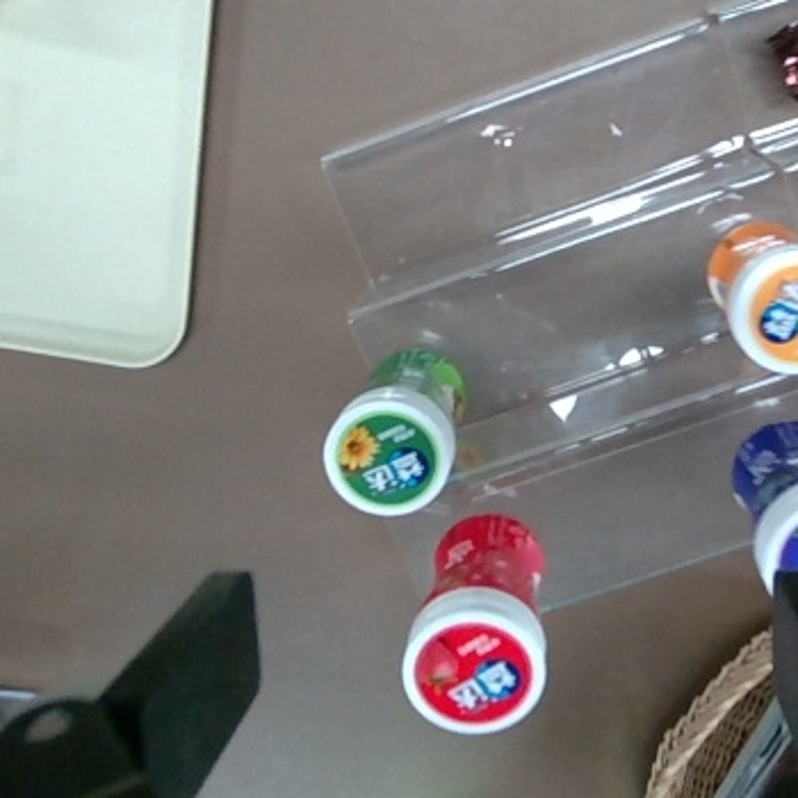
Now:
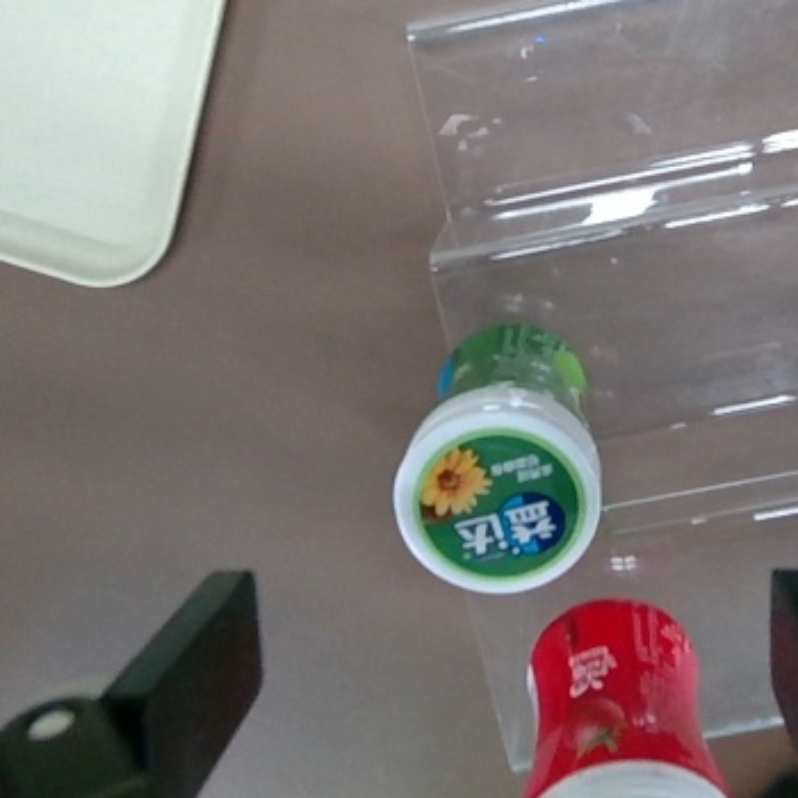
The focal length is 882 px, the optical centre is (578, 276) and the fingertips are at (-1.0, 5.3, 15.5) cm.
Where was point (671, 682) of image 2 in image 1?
[510, 556]
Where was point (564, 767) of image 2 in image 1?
[431, 599]
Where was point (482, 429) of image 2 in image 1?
[368, 413]
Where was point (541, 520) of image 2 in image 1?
[414, 465]
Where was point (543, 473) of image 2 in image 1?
[409, 435]
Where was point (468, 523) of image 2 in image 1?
[370, 472]
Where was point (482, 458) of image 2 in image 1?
[371, 431]
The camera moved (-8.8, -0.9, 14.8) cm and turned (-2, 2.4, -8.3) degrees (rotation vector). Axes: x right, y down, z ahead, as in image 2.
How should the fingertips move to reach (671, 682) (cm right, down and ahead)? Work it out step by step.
Match in image 1: (510, 556)
Lens distortion: small
Without the rotation = (510, 556) rotated by (2, -2.4, 8.3) degrees = (436, 509)
Parallax in x = 436 - 671 = -235 px
Pixels from centre = 436 - 578 = -142 px
Depth = (focal length * move right - pixels from centre * move ahead) / parallax = (882 * (-8.8) - (-142) * 14.8) / (-235) = (-7761.6 - (-2101.6)) / (-235) = -5660 / (-235) = 24.1 cm
Right of the camera = (x - centre x) * depth / focal length = (671 - 578) * 24.1 / 882 = 2.5 cm
Down from the camera = (y - centre y) * depth / focal length = (682 - 276) * 24.1 / 882 = 11.1 cm
Offset = (right, down, depth) - fingertips = (2.5, 11.1, 24.1) - (-1.0, 5.3, 15.5) = (3.5, 5.8, 8.6) cm
Between the fingers? no
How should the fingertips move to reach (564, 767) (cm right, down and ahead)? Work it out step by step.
Match in image 1: (431, 599)
Lens distortion: small
Without the rotation = (431, 599) rotated by (2, -2.4, 8.3) degrees = (352, 540)
Parallax in y = 540 - 767 = -227 px
Pixels from centre = 540 - 276 = 264 px
Depth = (focal length * move down - pixels from centre * move ahead) / parallax = (882 * (-0.9) - 264 * 14.8) / (-227) = (-793.8 - 3907.2) / (-227) = -4701 / (-227) = 20.7 cm
Right of the camera = (x - centre x) * depth / focal length = (564 - 578) * 20.7 / 882 = -0.3 cm
Down from the camera = (y - centre y) * depth / focal length = (767 - 276) * 20.7 / 882 = 11.5 cm
Offset = (right, down, depth) - fingertips = (-0.3, 11.5, 20.7) - (-1.0, 5.3, 15.5) = (0.7, 6.2, 5.2) cm
Between the fingers? no
